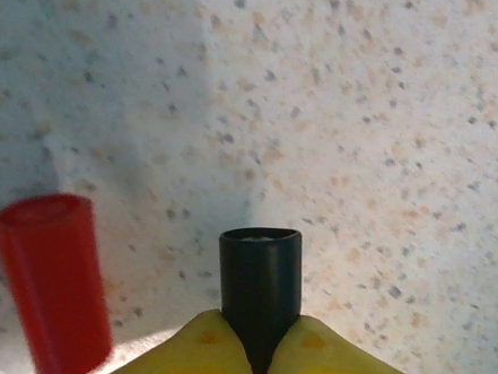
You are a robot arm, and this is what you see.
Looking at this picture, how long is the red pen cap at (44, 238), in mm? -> Roughly 33 mm at its longest.
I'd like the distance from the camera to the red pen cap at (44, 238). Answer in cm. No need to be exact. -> I'd say 7 cm.
